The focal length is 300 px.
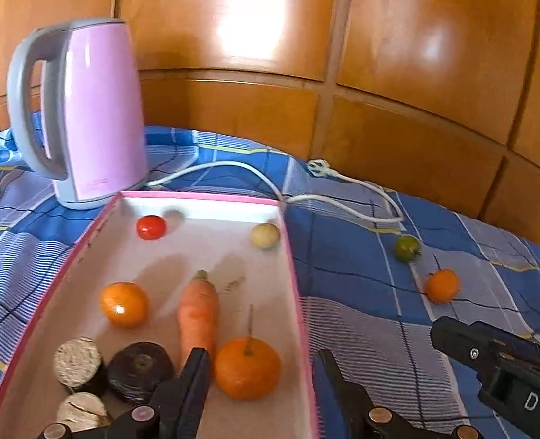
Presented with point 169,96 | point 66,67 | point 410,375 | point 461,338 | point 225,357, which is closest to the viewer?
point 461,338

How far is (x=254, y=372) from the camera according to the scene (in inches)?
6.09

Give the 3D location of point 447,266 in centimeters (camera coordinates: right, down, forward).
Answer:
(23.5, 5.2, 34.9)

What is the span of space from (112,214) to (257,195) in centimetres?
18.3

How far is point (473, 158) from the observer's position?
494mm

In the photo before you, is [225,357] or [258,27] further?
[258,27]

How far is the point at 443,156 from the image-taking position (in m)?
0.50

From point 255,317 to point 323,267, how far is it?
10.6 centimetres

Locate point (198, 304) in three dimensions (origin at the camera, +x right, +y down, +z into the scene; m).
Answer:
(-0.049, 0.057, 0.195)

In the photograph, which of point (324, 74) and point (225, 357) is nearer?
point (225, 357)

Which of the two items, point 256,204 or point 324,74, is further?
point 324,74

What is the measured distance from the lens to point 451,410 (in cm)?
17.0

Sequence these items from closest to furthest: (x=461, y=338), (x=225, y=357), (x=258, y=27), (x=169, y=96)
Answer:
(x=461, y=338) → (x=225, y=357) → (x=258, y=27) → (x=169, y=96)

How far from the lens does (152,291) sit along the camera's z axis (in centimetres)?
23.4

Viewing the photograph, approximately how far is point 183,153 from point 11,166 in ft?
1.24

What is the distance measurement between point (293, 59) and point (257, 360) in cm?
46.1

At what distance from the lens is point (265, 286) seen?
259mm

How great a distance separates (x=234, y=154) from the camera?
51.3cm

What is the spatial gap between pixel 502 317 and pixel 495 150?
1.205 ft

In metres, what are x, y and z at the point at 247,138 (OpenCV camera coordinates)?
(-0.039, -0.145, 0.527)

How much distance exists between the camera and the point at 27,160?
249 millimetres

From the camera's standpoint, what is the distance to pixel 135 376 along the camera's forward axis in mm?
144

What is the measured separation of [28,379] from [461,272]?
0.47 meters
